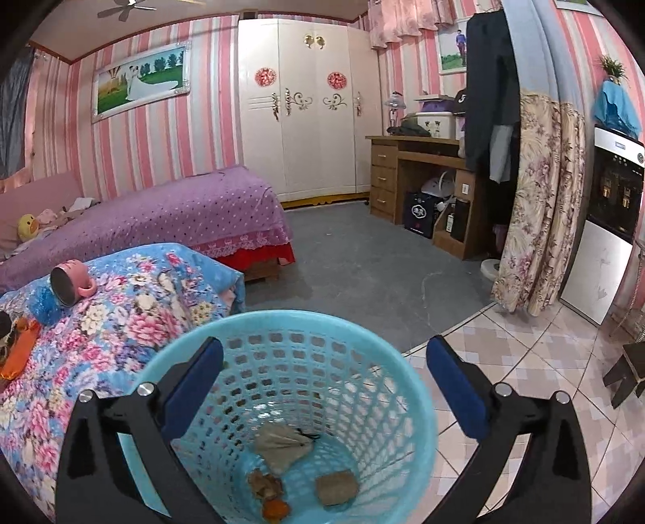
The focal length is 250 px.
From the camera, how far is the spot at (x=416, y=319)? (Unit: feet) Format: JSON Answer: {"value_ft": 3.2}
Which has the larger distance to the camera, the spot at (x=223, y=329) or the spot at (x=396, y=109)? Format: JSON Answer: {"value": "spot at (x=396, y=109)"}
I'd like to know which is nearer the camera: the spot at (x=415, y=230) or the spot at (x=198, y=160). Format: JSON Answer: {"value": "spot at (x=415, y=230)"}
